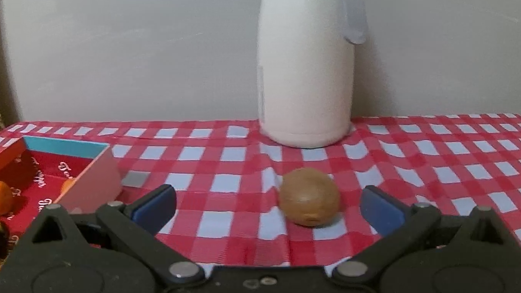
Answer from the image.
how wide the kiwi is? Roughly is fine.
5 centimeters
Need the closer of the checked cloth and the kiwi to the camera.
the kiwi
Tell me the distance between the white jug at pixel (305, 44) and the checked cloth at pixel (449, 159). Roughly is fine.
23 centimeters
Camera-to-white jug range? Roughly is fine.
30 centimeters
